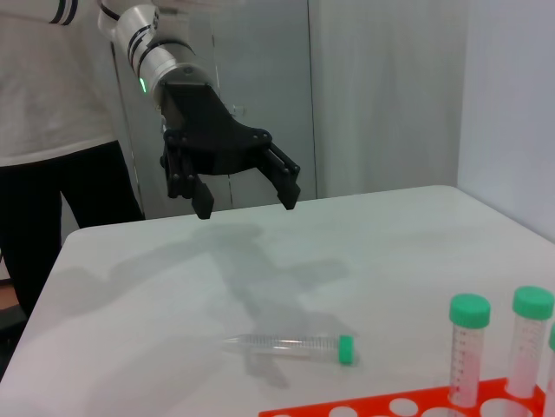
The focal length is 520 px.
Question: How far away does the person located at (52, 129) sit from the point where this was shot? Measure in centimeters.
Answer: 104.2 centimetres

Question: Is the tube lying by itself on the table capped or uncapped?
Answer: It is capped.

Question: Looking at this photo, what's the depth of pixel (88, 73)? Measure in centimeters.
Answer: 108.8 centimetres

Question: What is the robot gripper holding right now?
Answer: Nothing, it is empty.

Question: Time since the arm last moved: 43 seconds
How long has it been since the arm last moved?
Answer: It has been 43 seconds since the arm last moved.

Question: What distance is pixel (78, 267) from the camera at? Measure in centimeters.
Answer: 65.8 centimetres

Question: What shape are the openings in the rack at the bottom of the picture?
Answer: The openings in the rack are round.

